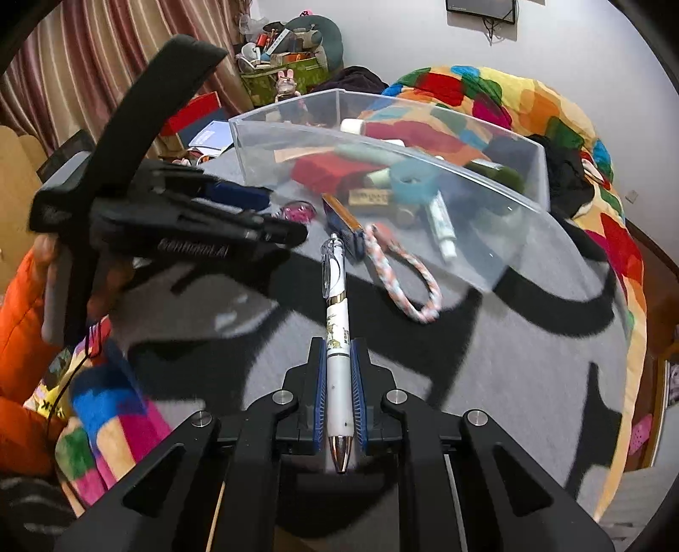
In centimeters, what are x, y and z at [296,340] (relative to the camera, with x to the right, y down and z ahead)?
(-2.0, 3.1, 13.6)

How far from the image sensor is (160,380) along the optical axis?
120mm

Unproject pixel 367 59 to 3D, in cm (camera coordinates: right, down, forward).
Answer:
(22.7, -150.3, 129.3)

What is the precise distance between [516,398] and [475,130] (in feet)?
0.79

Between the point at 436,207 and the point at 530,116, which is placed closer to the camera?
the point at 436,207

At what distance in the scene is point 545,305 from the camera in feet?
0.47

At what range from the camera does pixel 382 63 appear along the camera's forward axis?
4.167ft

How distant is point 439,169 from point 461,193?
0.056 ft

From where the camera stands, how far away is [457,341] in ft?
0.43

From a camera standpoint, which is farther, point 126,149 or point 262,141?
point 262,141

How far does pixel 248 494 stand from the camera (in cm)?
4.1

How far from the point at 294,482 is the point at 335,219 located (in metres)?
0.16

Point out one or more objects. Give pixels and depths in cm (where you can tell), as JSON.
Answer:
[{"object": "white patterned pen", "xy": [338, 326], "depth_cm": 12.3}, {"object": "clear plastic bin", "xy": [501, 258]}]

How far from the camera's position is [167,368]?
4.91 inches

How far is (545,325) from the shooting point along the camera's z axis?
13.2 cm

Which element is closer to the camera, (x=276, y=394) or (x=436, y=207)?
(x=276, y=394)

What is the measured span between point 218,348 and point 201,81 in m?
0.14

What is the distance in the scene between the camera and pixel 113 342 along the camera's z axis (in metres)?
0.14
